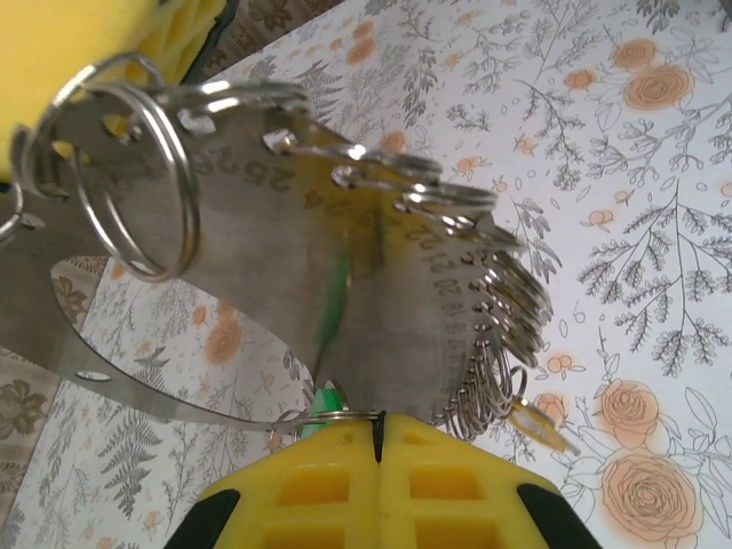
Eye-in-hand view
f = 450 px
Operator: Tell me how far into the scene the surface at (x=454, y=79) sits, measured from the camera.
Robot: around 0.416 meters
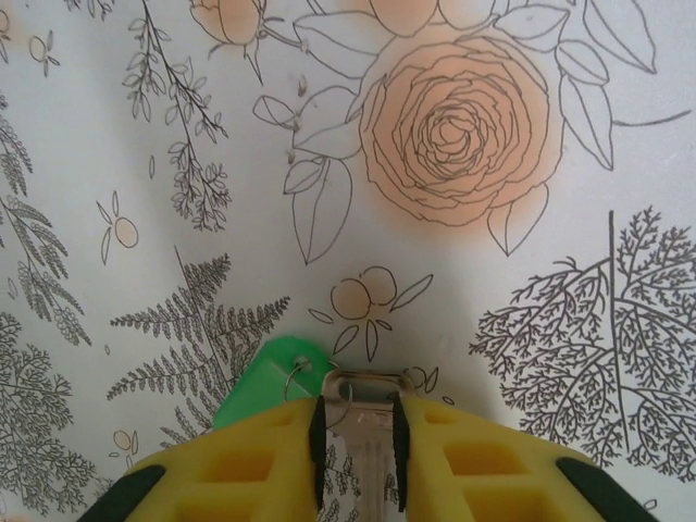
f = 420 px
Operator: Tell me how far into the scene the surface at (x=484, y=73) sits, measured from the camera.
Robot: around 0.082 meters
